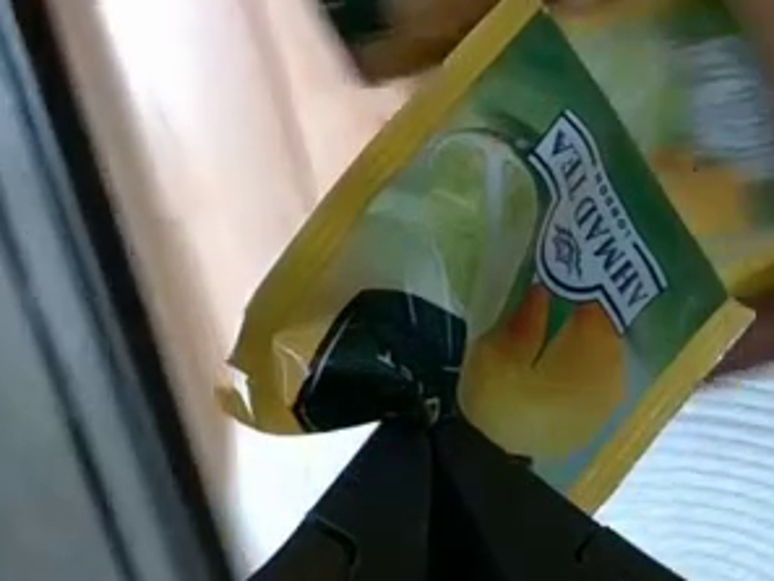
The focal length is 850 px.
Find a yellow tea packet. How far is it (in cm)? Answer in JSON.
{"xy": [491, 290], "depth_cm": 11.0}
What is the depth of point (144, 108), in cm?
30.5
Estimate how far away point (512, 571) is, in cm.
6.8
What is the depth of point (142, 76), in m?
0.301
